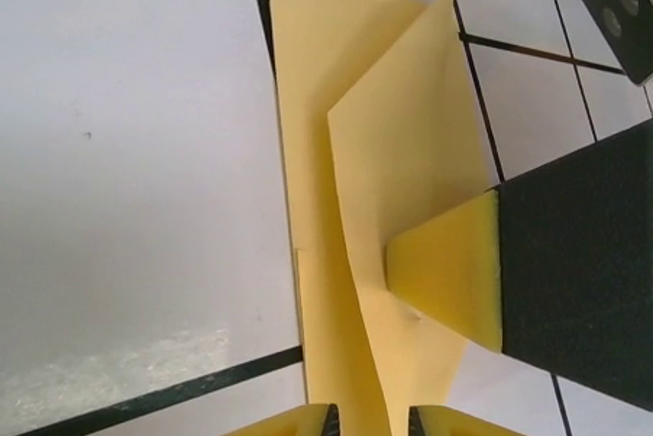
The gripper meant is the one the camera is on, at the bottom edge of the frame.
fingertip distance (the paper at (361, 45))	5 in
